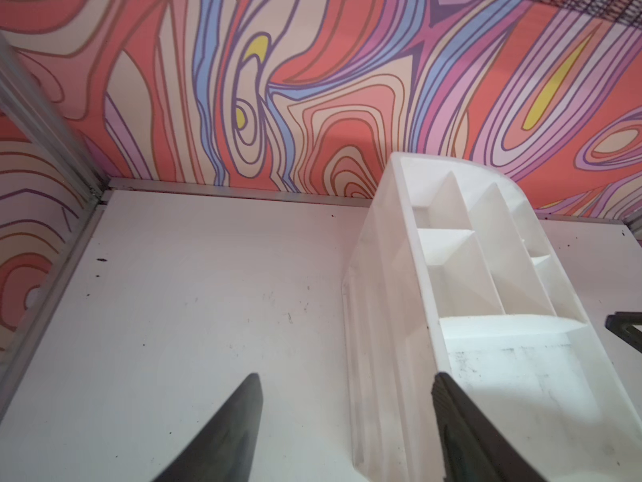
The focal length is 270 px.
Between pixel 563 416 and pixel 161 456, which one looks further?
pixel 161 456

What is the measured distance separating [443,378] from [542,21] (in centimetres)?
45.5

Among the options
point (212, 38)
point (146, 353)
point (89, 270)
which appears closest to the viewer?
point (212, 38)

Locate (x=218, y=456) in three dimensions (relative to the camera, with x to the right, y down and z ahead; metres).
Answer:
(-0.024, 0.049, 0.068)

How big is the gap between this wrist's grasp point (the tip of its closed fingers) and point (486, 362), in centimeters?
17.2

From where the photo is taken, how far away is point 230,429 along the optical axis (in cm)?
7.4

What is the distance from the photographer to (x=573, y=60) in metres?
0.346

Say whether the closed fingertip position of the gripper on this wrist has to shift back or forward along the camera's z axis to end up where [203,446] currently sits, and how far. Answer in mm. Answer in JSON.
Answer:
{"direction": "back", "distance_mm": 28}

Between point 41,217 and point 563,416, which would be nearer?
point 563,416

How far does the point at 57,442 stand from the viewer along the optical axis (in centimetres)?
33.0

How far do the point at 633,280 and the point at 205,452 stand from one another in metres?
0.820

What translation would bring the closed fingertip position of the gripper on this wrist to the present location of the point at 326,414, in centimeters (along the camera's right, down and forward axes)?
(-0.1, 16.4, 26.1)

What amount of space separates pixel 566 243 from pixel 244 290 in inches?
26.41

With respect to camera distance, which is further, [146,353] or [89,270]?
[89,270]

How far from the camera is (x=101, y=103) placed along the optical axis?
1.381 feet

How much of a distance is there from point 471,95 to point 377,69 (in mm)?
156

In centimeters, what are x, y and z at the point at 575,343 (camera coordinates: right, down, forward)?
(22.3, 8.4, 21.4)

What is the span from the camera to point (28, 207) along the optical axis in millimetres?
431

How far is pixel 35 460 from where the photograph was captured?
32.2cm

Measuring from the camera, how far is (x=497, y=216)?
0.256 metres

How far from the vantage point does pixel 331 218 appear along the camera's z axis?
0.513 meters

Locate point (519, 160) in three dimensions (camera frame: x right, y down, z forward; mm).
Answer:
(389, -147, 487)

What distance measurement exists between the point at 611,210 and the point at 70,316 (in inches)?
42.39

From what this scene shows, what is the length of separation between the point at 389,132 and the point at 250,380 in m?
0.441

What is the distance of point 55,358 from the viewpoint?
0.369m

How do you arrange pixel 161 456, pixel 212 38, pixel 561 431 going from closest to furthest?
pixel 561 431
pixel 161 456
pixel 212 38

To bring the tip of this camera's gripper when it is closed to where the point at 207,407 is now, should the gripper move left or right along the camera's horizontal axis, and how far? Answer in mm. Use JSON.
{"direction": "left", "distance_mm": 149}
